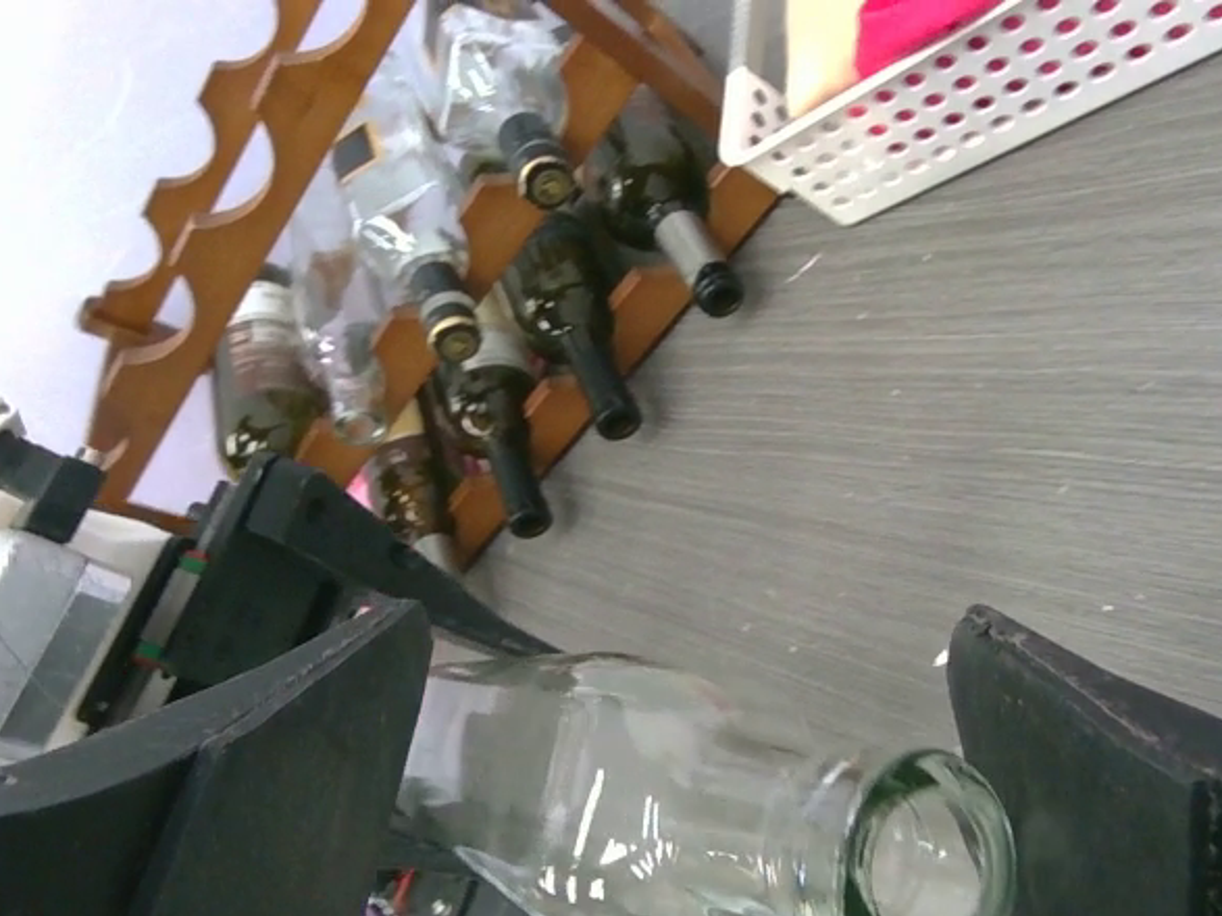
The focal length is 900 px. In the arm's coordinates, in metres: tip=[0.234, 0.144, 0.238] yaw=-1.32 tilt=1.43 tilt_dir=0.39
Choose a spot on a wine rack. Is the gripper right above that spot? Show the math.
Wine rack: pixel (290, 92)
Going straight down, the gripper lands at: (1182, 799)
Offset right in the image ≈ -0.223 m
Offset up in the image ≈ 0.313 m
Image right, in the arm's axes = (cos(yaw), sin(yaw)) = (cos(-1.32), sin(-1.32)) = (0.248, -0.969)
Image up, in the arm's axes = (-sin(yaw), cos(yaw)) = (0.969, 0.248)
Move = offset right · image right + offset up · image up = -0.223 · (0.248, -0.969) + 0.313 · (0.969, 0.248) = (0.248, 0.294) m
Target = tip + move = (0.234, 0.144) + (0.248, 0.294) = (0.482, 0.438) m
Length of the move = √(0.248² + 0.294²) = 0.385 m
Lined up (within 0.02 m)? 0.385 ≥ 0.02, so no
